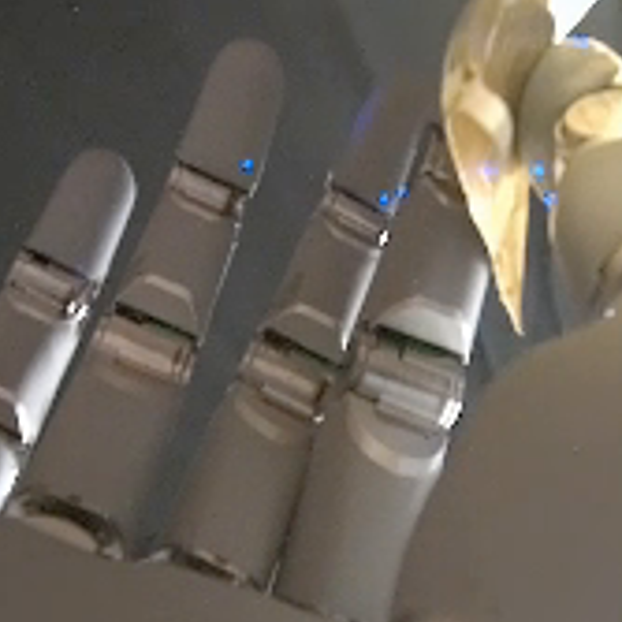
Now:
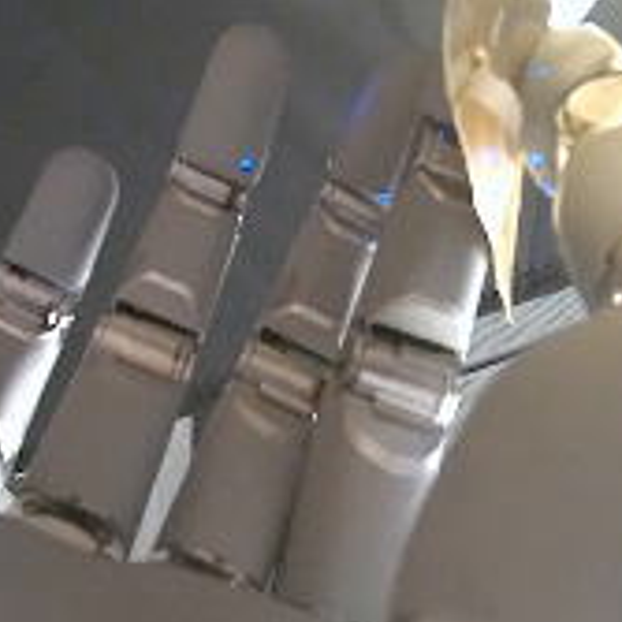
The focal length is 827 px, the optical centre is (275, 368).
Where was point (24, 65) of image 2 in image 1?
hidden
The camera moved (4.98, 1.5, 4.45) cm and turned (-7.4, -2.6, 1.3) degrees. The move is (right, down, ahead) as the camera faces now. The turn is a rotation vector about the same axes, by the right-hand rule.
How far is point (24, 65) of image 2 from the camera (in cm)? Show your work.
Match in image 1: hidden, so can't triangulate
Estimated depth ≈ 58.6 cm
